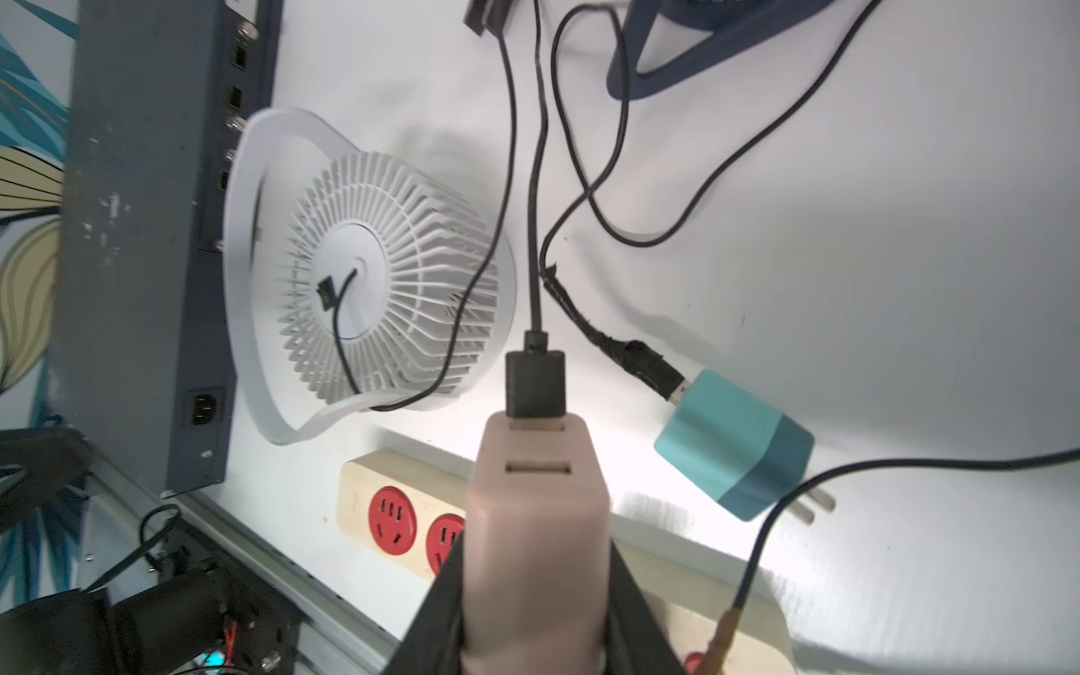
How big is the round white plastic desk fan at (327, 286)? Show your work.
Real span ≈ 14.3 cm
Edge pixels: (268, 439), (380, 154)
Apparent span = √((380 − 268)² + (439 − 154)²) = 306 px
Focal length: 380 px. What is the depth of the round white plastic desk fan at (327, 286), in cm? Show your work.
Depth = focal length × real span / apparent span = 380 × 14.3 / 306 = 17.8 cm
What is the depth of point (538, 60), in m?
0.215
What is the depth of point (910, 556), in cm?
14.8
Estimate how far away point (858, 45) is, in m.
0.156
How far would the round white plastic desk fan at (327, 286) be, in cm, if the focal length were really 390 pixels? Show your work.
Depth = focal length × real span / apparent span = 390 × 14.3 / 306 = 18.2 cm
